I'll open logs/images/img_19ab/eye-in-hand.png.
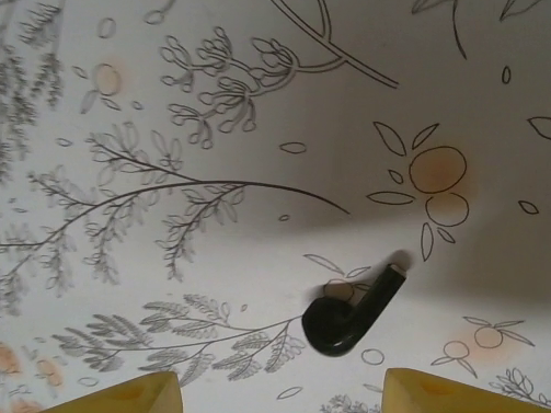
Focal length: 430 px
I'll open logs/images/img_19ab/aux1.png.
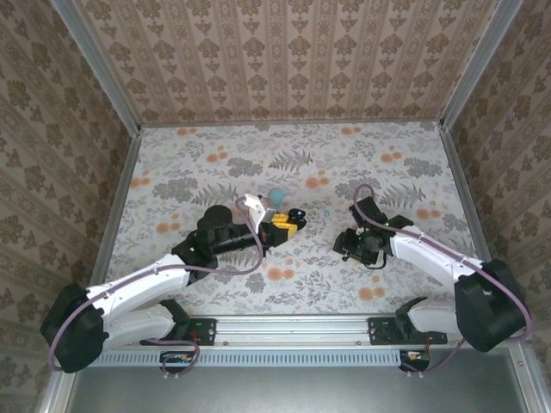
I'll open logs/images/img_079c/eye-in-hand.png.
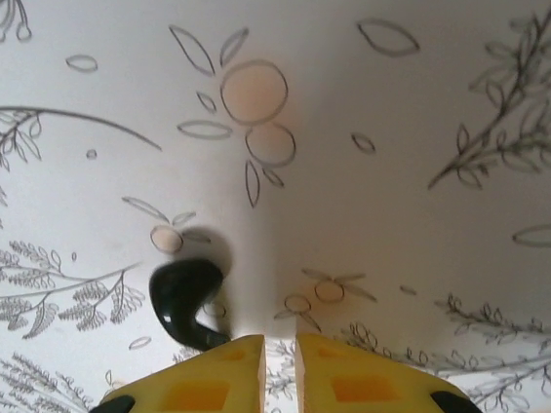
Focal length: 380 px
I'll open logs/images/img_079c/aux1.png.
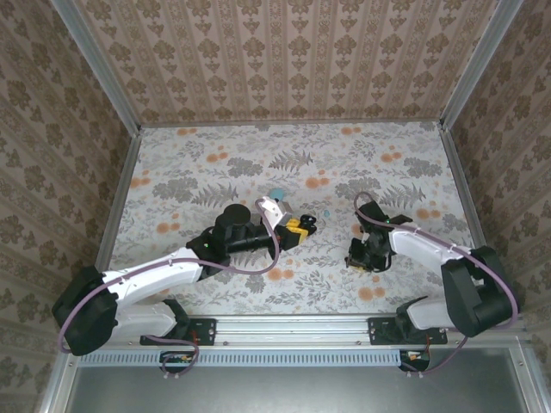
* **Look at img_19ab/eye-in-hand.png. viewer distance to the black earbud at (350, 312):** 12 cm
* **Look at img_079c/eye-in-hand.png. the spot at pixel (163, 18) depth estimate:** 7 cm
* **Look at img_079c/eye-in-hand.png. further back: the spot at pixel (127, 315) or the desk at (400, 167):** The spot at pixel (127, 315)
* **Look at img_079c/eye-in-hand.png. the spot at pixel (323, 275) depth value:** 8 cm
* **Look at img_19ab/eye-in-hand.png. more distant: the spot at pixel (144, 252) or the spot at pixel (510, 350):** The spot at pixel (144, 252)
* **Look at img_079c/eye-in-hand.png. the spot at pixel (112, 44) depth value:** 7 cm
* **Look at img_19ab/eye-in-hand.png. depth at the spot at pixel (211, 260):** 13 cm
